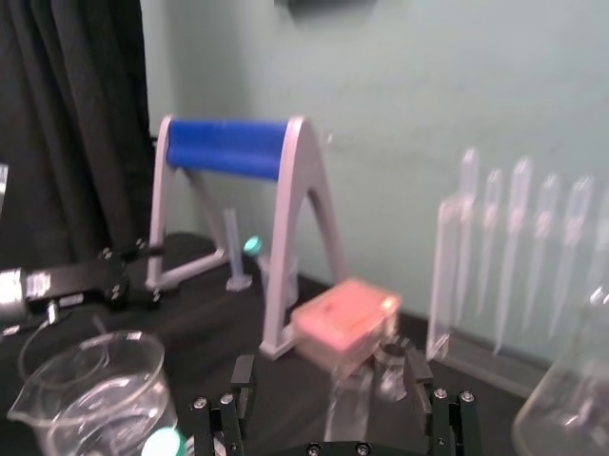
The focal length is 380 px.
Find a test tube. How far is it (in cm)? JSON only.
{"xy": [240, 280], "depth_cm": 63.2}
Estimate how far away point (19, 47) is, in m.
0.899
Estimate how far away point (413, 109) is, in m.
0.705
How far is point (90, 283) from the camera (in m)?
0.407
